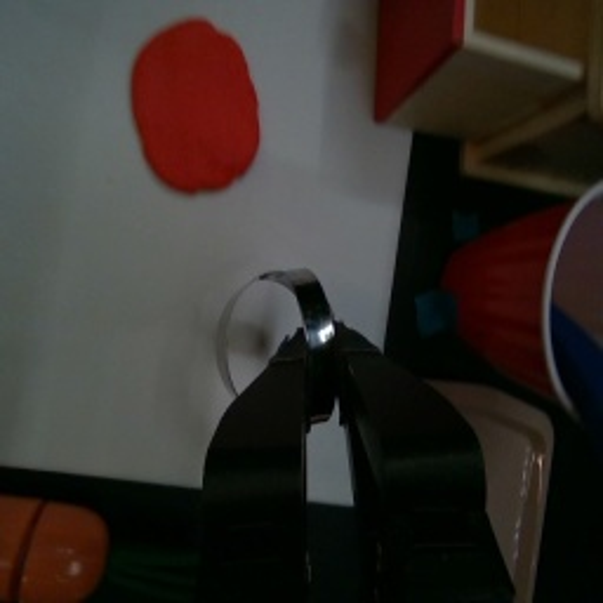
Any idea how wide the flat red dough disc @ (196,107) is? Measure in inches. Best guess: 2.7 inches.
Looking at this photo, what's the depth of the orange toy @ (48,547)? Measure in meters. It's roughly 0.192 meters from the lens.
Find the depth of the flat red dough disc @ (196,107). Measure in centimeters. I'd say 21.7 centimeters.
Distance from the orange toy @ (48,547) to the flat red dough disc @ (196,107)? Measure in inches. My estimate is 7.8 inches.
